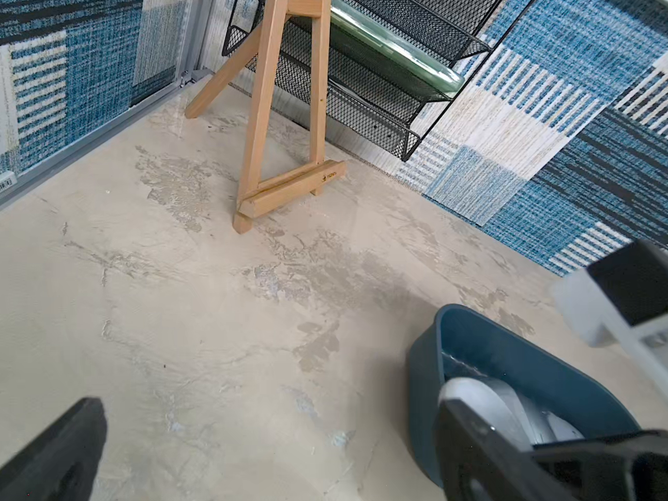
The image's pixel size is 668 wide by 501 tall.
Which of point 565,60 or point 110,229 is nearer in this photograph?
point 110,229

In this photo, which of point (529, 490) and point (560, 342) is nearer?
point (529, 490)

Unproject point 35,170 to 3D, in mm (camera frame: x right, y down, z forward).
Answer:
(-351, -87, 349)

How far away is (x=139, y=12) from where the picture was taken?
0.403 m

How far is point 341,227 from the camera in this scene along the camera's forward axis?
19.29 inches

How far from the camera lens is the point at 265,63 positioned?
1.049 feet

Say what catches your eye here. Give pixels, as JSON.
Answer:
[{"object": "black mesh rack", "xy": [412, 24]}]

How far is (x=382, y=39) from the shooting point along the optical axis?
0.433 meters

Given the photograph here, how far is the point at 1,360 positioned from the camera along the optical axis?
0.212m

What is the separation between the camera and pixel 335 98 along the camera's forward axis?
495 mm

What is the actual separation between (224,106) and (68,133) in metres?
0.236

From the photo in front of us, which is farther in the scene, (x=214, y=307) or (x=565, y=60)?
(x=565, y=60)

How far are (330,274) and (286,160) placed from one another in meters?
0.200

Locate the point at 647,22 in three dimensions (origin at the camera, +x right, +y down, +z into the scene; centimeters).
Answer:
(40.5, -28.4, 51.5)

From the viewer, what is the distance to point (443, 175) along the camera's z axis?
0.676 meters

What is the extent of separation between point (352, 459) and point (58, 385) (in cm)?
23.4

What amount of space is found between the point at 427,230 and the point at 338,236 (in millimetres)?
190

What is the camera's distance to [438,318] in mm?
364
